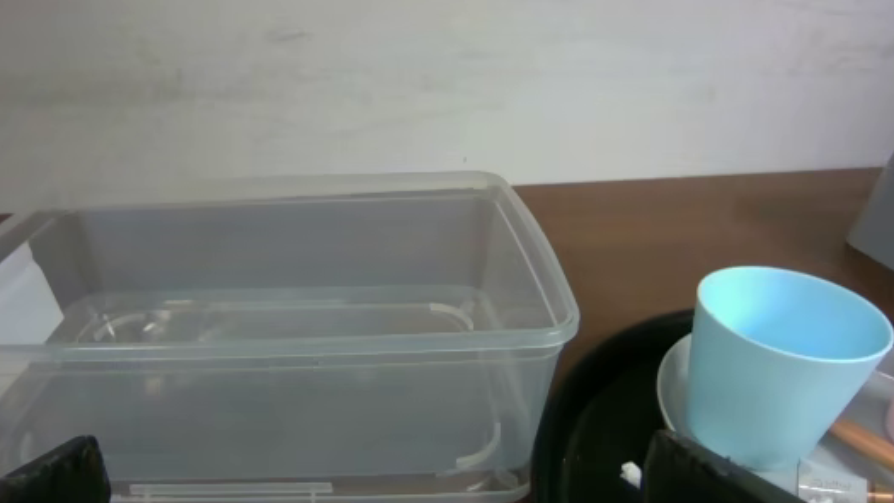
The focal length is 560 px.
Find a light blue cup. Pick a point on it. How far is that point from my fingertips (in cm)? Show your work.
Where the fingertips would meet: at (373, 463), depth ≈ 9.5 cm
Light blue cup: at (792, 336), depth ≈ 28.7 cm
Forward = object depth − fingertip depth = 28.7 − 9.5 = 19.2 cm
Right of the fingertips ≈ 21.7 cm
Down from the fingertips ≈ 0.3 cm
Total distance = √(forward² + right² + down²) = √(19.2² + 21.7² + 0.3²) = 29.0 cm
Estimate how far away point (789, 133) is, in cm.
62.5
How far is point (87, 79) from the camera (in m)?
0.548
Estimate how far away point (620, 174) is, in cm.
63.7
